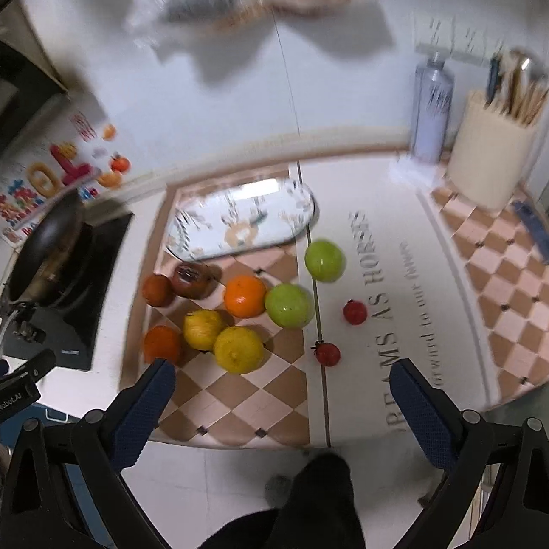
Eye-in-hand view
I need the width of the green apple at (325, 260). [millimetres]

Somewhere near 56 mm.

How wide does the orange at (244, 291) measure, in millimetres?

About 57 mm, judging by the image.

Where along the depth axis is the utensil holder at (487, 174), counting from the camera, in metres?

It's about 0.327 m away.

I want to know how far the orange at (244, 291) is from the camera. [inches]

13.8 in or so.

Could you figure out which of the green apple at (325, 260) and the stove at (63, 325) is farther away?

The stove is further away.

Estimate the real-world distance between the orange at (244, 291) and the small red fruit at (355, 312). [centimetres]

About 14.8 cm.

